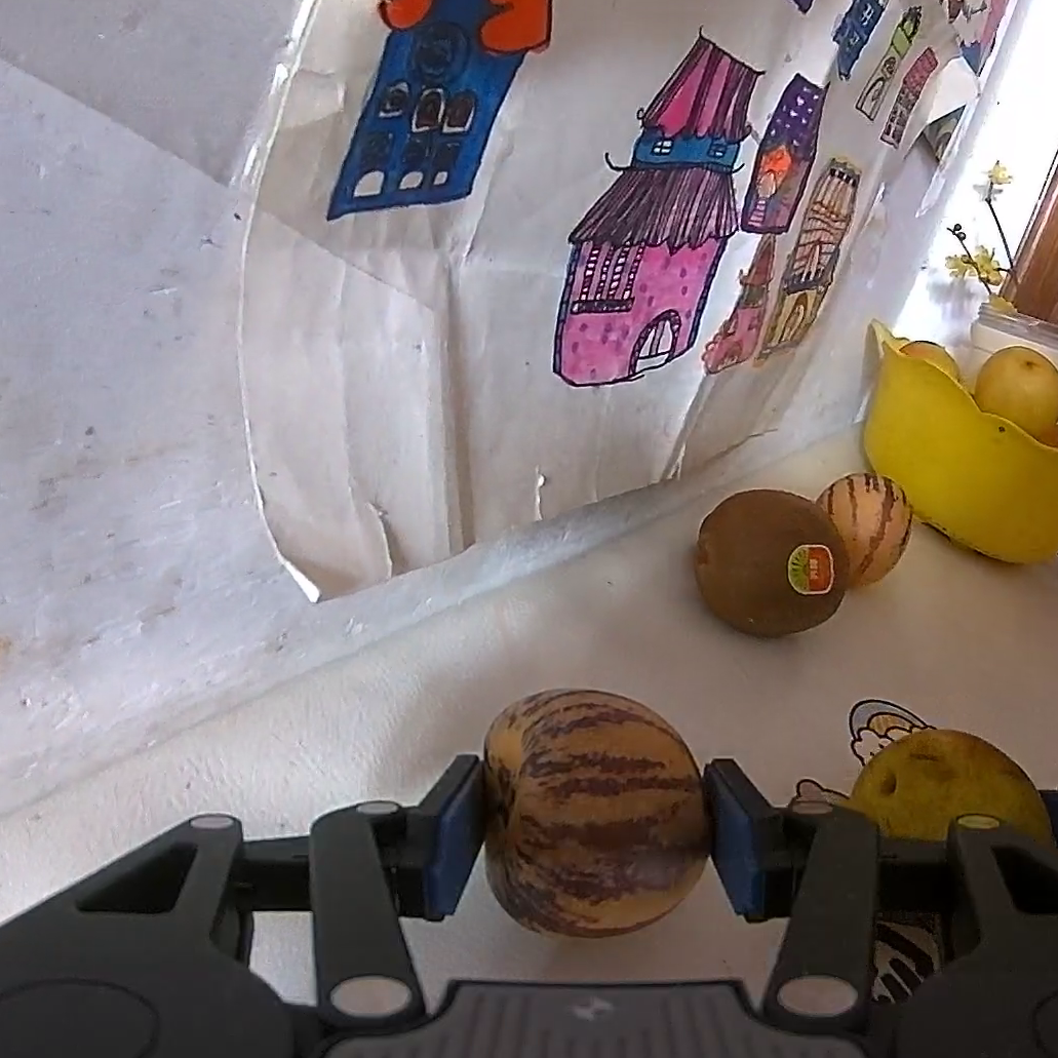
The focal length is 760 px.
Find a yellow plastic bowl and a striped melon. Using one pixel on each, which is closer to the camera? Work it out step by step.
Yellow plastic bowl: pixel (1000, 494), depth ≈ 41.8 cm
Striped melon: pixel (595, 813), depth ≈ 12.9 cm
Compare the depths: 12.9 < 41.8
Closer: striped melon
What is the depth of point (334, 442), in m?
0.140
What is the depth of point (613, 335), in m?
0.216
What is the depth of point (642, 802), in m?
0.131
